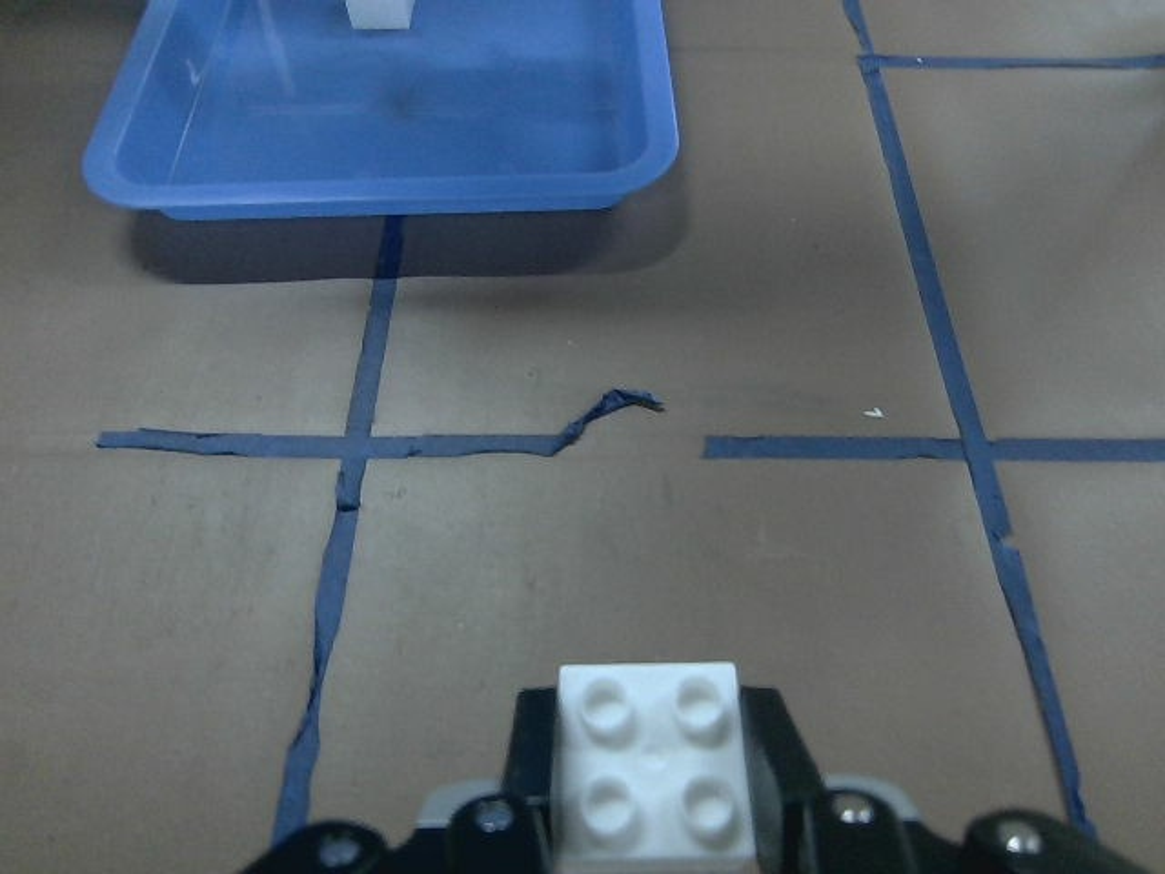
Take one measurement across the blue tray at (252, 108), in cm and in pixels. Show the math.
Physical size ≈ 26.2 cm
Edge pixels: (106, 109), (672, 109)
Size in the image = 672 - 106 = 566 px
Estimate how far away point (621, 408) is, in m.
0.338
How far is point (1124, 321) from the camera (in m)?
0.359
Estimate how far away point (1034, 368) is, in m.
0.346
